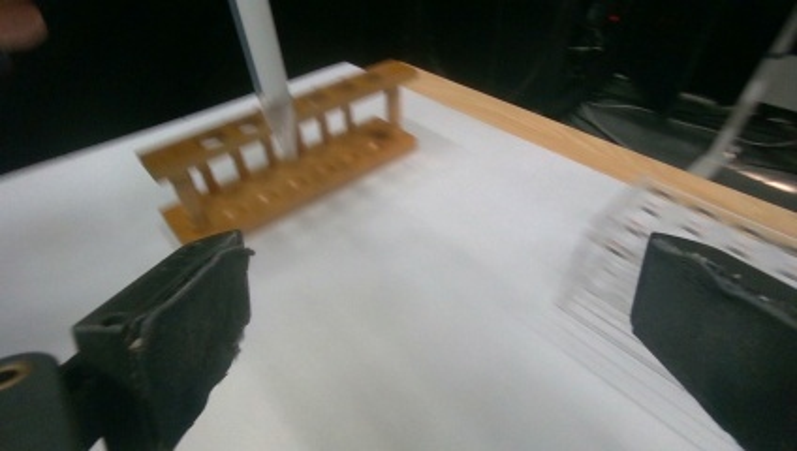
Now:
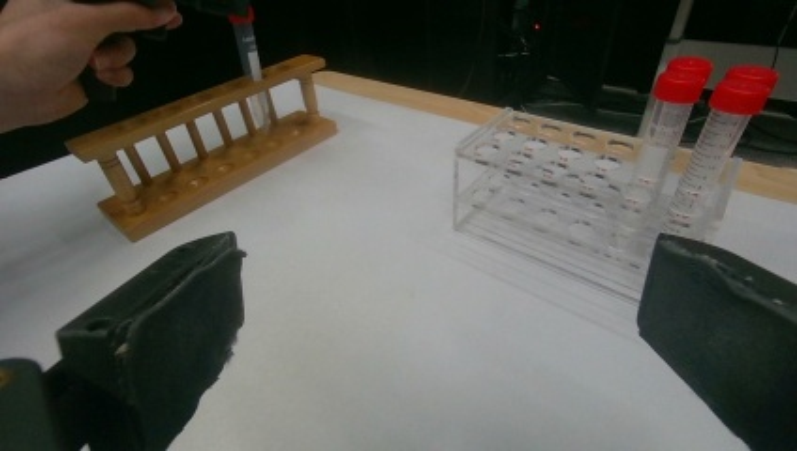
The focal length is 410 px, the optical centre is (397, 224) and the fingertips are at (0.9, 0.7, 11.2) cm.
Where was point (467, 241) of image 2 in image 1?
[572, 325]
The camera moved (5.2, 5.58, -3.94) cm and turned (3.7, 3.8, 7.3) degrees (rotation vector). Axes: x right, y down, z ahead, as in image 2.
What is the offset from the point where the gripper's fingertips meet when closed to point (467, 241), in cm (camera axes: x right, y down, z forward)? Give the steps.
Match in image 1: (572, 325)
Lens distortion: small
Without the rotation = (572, 325) rotated by (-3.7, -3.8, -7.3) degrees = (556, 329)
Shift in x = 556 - 467 = 89 px
Pixels from centre = 556 - 397 = 159 px
Depth = (focal length * move right - pixels from centre * move ahead) / shift = (410 * 5.2 - 159 * (-3.94)) / 89 = (2132 - (-626.46)) / 89 = 2758.46 / 89 = 31.0 cm
Right of the camera = (x - centre x) * depth / focal length = (467 - 397) * 31.0 / 410 = 5.3 cm
Down from the camera = (y - centre y) * depth / focal length = (241 - 224) * 31.0 / 410 = 1.3 cm
From the fingertips = (right, down, depth) - fingertips = (5.3, 1.3, 31.0) - (0.9, 0.7, 11.2) = (4.4, 0.6, 19.8) cm
Would closing now pinch that exact spot? no
